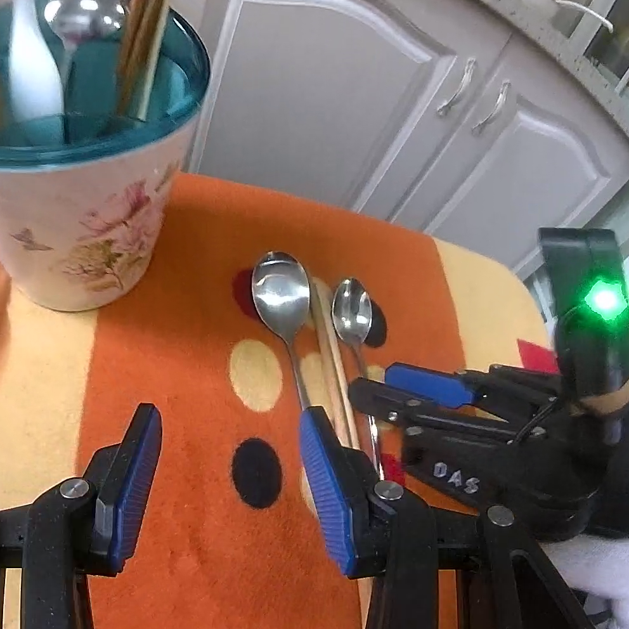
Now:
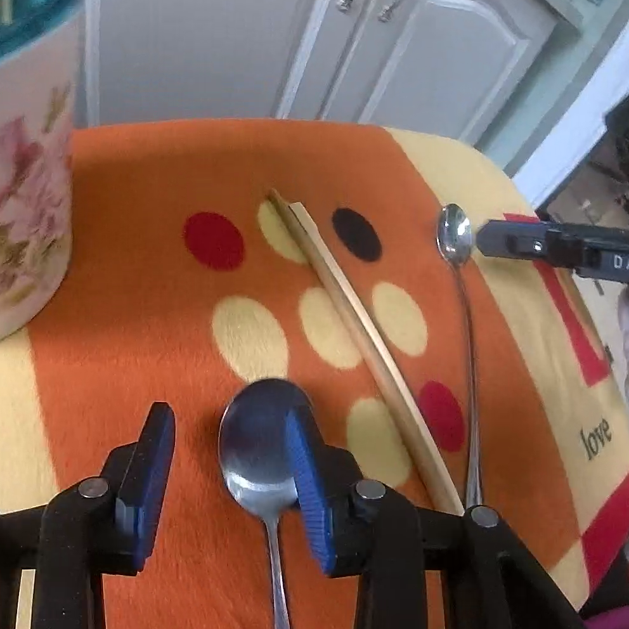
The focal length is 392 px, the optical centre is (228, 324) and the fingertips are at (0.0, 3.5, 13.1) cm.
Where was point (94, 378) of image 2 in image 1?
[134, 363]
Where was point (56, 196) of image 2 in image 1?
[150, 230]
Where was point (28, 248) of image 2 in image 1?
[121, 258]
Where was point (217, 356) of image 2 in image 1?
[227, 377]
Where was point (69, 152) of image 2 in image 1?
[168, 201]
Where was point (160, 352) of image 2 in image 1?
[187, 360]
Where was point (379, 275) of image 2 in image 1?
[373, 359]
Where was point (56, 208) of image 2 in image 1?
[147, 237]
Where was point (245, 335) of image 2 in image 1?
[252, 369]
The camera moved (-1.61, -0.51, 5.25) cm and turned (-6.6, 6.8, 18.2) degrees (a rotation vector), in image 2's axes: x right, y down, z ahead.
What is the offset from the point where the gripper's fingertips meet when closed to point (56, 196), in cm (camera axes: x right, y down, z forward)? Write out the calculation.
In image 1: (150, 230)
Lens distortion: too large to triangulate
Depth by eye ≈ 11.5 cm
Right of the camera ≈ -5.7 cm
Down from the camera ≈ -4.2 cm
Offset = (right, down, depth) − fingertips = (-5.7, -4.2, 11.5) − (0.0, 3.5, 13.1) = (-5.7, -7.7, -1.6) cm
If I closed now, would that point be between the fingertips? no
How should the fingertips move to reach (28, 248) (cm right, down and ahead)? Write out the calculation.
In image 1: (121, 258)
Lens distortion: too large to triangulate
Depth by eye ≈ 11.4 cm
Right of the camera ≈ -6.5 cm
Down from the camera ≈ -2.5 cm
Offset = (right, down, depth) − fingertips = (-6.5, -2.5, 11.4) − (0.0, 3.5, 13.1) = (-6.5, -6.0, -1.7) cm
If I closed now, would that point be between the fingertips? no
